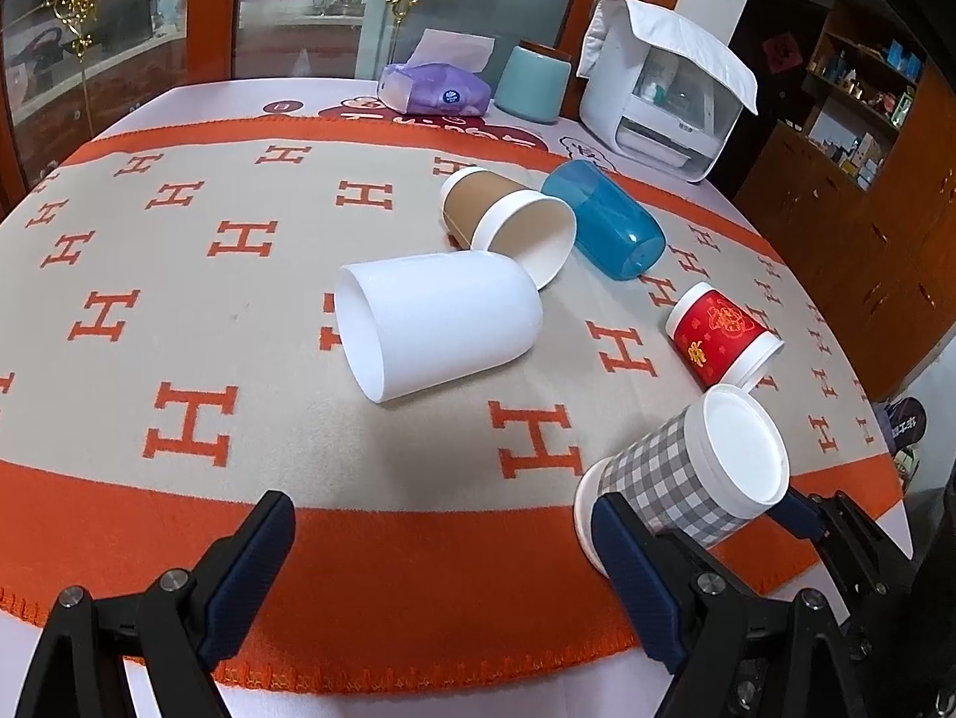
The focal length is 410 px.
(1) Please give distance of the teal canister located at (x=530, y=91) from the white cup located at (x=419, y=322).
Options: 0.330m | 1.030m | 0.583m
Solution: 0.583m
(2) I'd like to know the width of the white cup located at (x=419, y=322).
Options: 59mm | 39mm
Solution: 59mm
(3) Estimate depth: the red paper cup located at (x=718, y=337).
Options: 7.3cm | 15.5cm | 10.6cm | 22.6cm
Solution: 22.6cm
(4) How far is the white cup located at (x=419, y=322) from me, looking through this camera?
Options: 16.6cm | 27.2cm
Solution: 16.6cm
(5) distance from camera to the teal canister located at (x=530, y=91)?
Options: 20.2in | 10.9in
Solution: 20.2in
